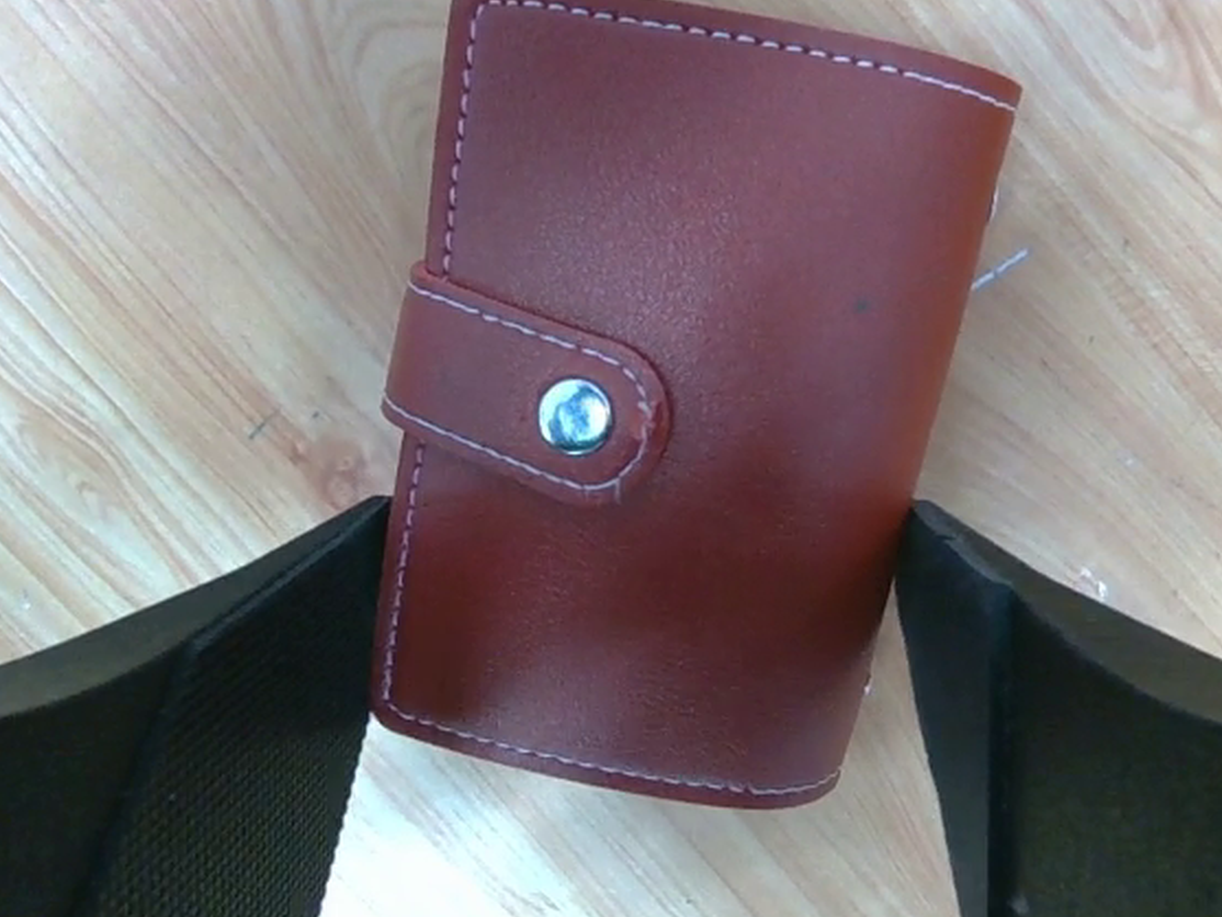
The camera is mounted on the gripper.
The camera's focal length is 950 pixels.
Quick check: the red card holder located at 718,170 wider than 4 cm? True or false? True
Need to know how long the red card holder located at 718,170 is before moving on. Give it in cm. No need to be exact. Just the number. 10
